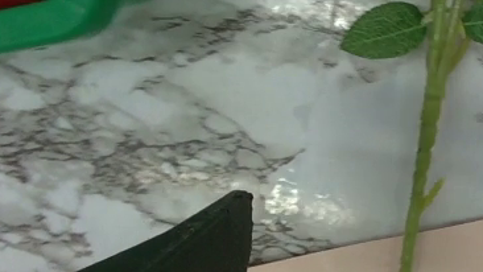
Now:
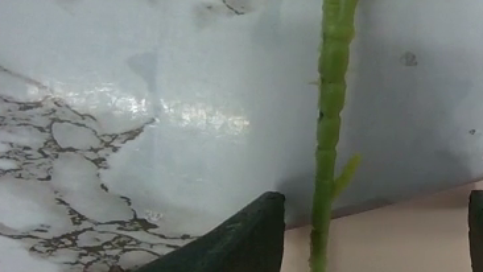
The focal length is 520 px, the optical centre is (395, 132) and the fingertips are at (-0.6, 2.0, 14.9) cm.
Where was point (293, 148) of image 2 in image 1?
[397, 175]
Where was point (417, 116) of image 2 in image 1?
out of view
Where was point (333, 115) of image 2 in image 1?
[426, 150]
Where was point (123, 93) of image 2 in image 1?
[286, 131]
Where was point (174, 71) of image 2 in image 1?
[322, 118]
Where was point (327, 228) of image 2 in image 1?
[415, 234]
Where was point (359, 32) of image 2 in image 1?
[447, 96]
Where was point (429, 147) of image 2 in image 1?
out of view
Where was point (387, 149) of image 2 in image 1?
[462, 181]
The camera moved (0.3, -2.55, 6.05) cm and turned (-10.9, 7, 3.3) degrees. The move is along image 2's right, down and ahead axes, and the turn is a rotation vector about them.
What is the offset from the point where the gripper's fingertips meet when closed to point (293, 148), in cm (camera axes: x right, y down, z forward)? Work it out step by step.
Match in image 1: (397, 175)
Lens distortion: small
Corrected for the turn = (397, 175) rotated by (10.9, -7, -3.3) degrees = (333, 77)
Shift in y = 77 - 148 = -71 px
Pixels from centre = 77 - 132 = -55 px
Depth = (focal length * move down - pixels from centre * move ahead) / shift = (520 * (-2.55) - (-55) * 6.05) / (-71) = (-1326 - (-332.75)) / (-71) = -993.25 / (-71) = 14.0 cm
Right of the camera = (x - centre x) * depth / focal length = (293 - 395) * 14.0 / 520 = -2.7 cm
Down from the camera = (y - centre y) * depth / focal length = (148 - 132) * 14.0 / 520 = 0.4 cm
From the fingertips = (right, down, depth) - fingertips = (-2.7, 0.4, 14.0) - (-0.6, 2.0, 14.9) = (-2.1, -1.6, -0.9) cm
Between the fingers? maybe
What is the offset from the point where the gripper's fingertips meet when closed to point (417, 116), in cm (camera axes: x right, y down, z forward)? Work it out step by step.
Match in image 1: out of view, so can't triangulate
Depth by eye: about 14.5 cm
Right of the camera = (x - centre x) * depth / focal length = (417 - 395) * 14.5 / 520 = 0.6 cm
Down from the camera = (y - centre y) * depth / focal length = (116 - 132) * 14.5 / 520 = -0.4 cm
From the fingertips = (right, down, depth) - fingertips = (0.6, -0.4, 14.5) - (-0.6, 2.0, 14.9) = (1.2, -2.4, -0.4) cm
Between the fingers? no
